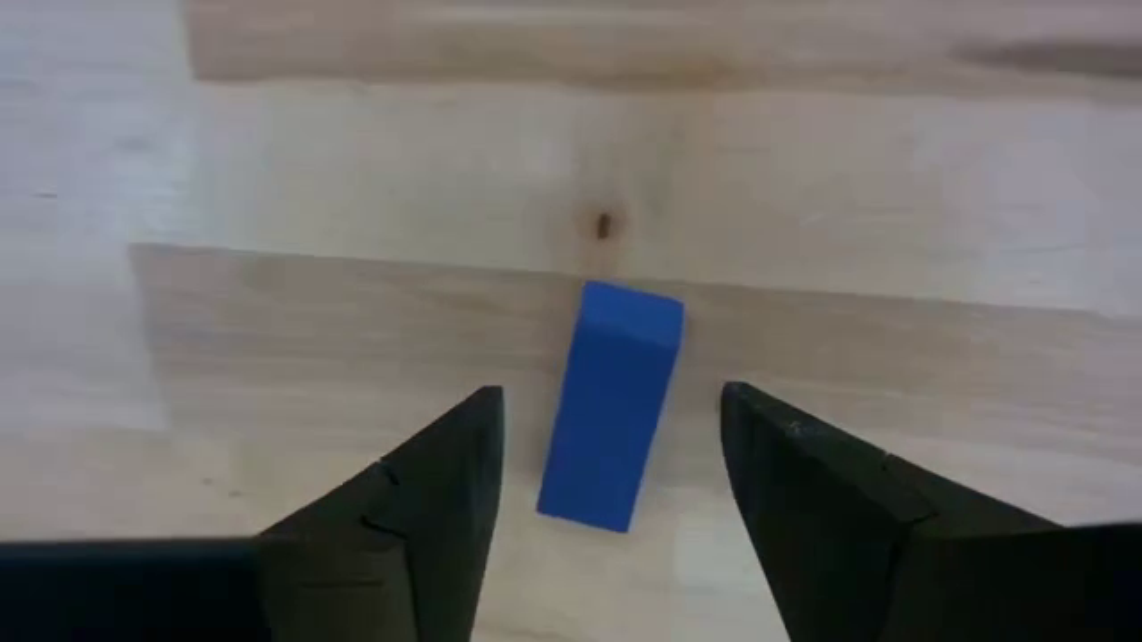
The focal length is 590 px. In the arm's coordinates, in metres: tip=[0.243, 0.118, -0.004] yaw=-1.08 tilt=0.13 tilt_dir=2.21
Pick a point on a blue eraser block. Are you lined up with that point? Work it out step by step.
Blue eraser block: at (628, 329)
Where the gripper would land: (624, 419)
Error right in the image ≈ 0.000 m
Error up in the image ≈ 0.017 m
Image right, in the arm's axes = (cos(yaw), sin(yaw)) = (cos(-1.08), sin(-1.08)) = (0.471, -0.882)
Image up, in the arm's axes = (-sin(yaw), cos(yaw)) = (0.882, 0.471)
Move = error right * image right + error up * image up = 0.000 * (0.471, -0.882) + 0.017 * (0.882, 0.471) = (0.015, 0.008) m
New position = tip + move = (0.243, 0.118) + (0.015, 0.008) = (0.258, 0.126) m
Distance to move = sqrt(0.015^2 + 0.008^2) = 0.017 m
Lined up (within 0.02 m)? 0.017 < 0.02, so yes
